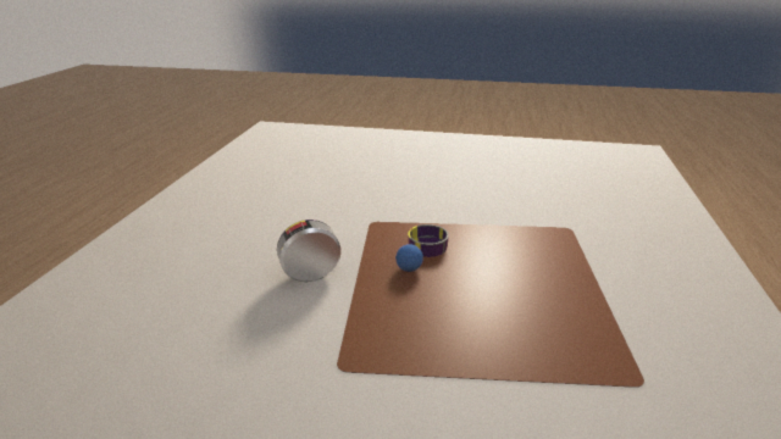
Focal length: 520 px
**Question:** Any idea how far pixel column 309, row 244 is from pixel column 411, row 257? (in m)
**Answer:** 0.143

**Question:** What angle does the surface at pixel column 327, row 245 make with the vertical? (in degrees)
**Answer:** 0

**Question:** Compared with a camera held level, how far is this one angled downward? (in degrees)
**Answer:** 28

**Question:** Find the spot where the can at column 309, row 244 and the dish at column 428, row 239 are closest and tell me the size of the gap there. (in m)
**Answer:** 0.116

